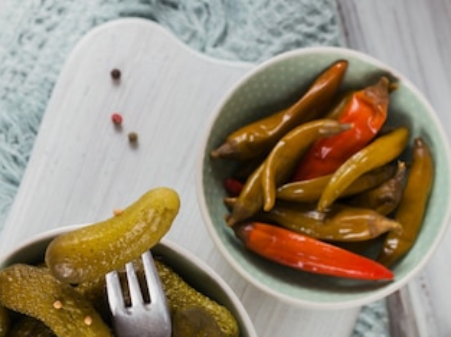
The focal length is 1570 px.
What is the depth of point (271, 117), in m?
0.732
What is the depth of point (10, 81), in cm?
83.3
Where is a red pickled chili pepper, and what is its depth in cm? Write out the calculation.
Pixel: (307, 252)
Edges: (235, 231), (392, 278)
Apparent size = √((392 − 235)² + (278 − 231)²) = 164 px
Real size ≈ 7.6 cm
Depth = focal length × real size ÷ apparent size = 1570 × 7.6 ÷ 164 = 72.8 cm
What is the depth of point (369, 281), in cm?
72.0
